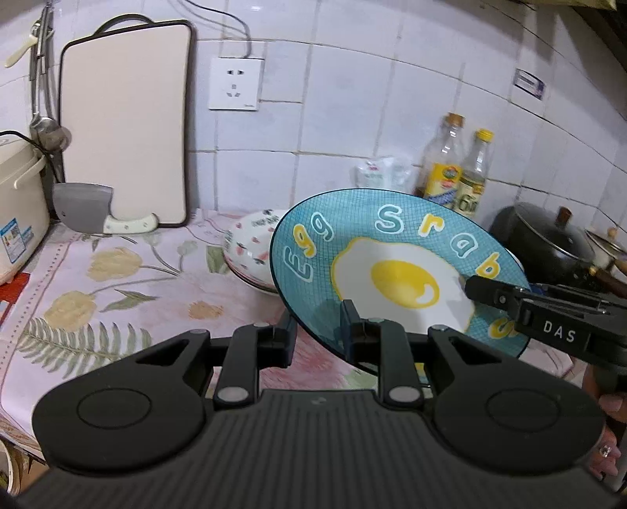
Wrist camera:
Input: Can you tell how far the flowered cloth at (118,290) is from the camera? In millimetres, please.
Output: The flowered cloth at (118,290) sits about 349 millimetres away.
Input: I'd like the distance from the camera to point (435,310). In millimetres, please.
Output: Somewhere near 196 millimetres.
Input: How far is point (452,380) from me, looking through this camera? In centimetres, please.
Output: Estimated at 6.3 centimetres.
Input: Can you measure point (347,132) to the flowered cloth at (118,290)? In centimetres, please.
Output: Just about 47.0 centimetres.
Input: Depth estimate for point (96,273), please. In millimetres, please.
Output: Somewhere near 362 millimetres.
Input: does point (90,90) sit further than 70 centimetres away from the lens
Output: Nope
